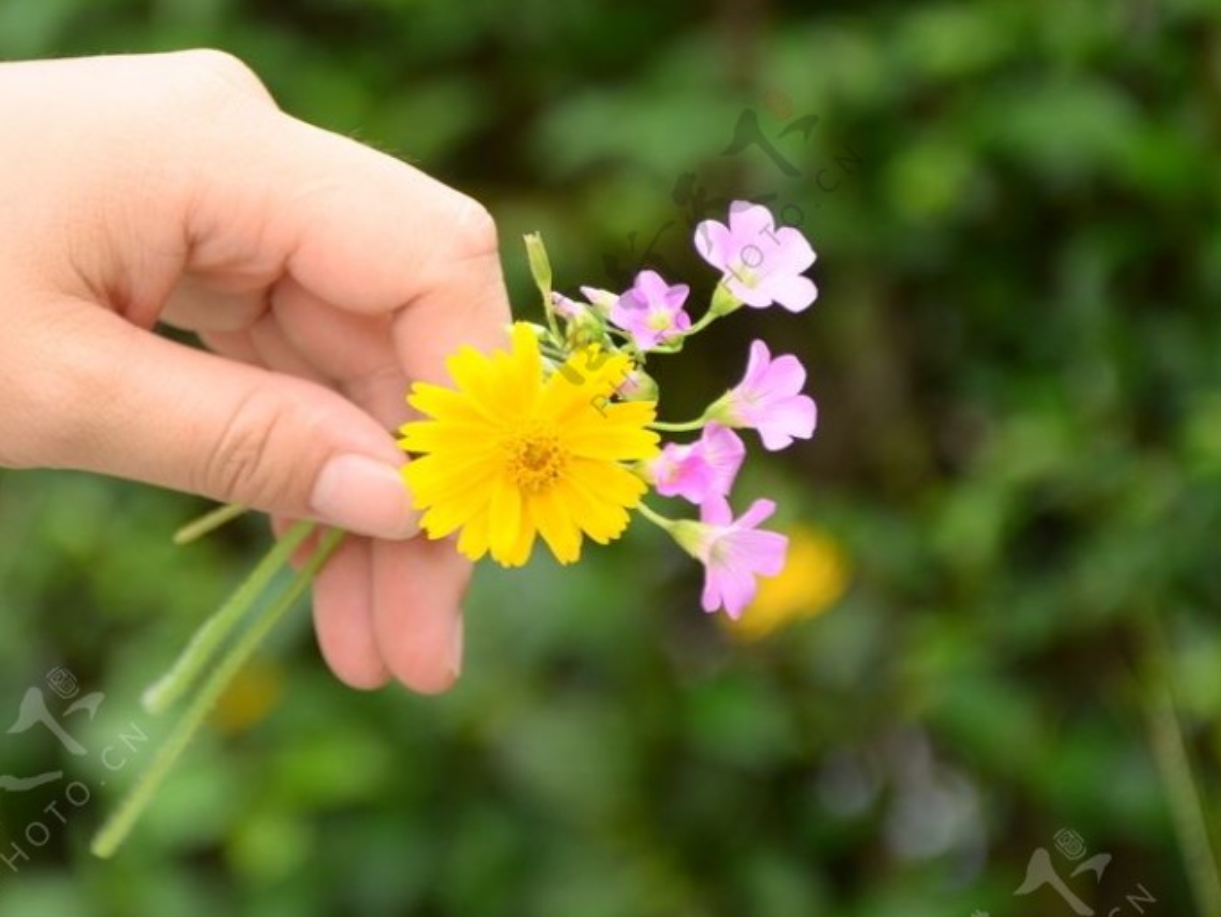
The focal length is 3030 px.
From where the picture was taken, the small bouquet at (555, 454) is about 47 cm away.
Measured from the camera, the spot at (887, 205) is 57 cm away.
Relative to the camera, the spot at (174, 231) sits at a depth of 49 cm.
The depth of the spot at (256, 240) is 49 cm.
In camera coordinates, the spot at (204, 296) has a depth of 50 cm.
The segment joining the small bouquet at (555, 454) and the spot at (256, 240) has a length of 6 cm.
